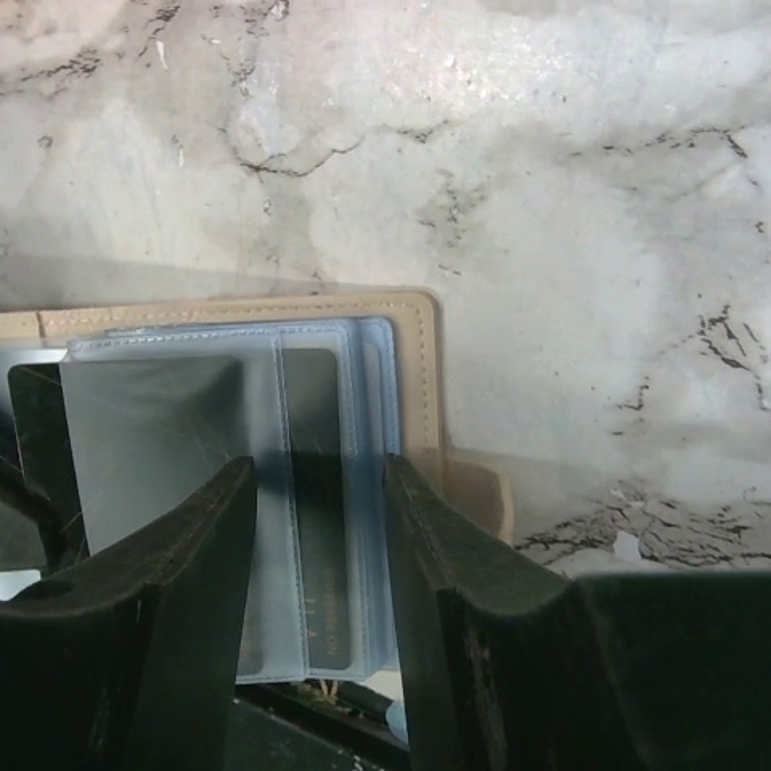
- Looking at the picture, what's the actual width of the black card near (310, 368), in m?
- 0.011 m
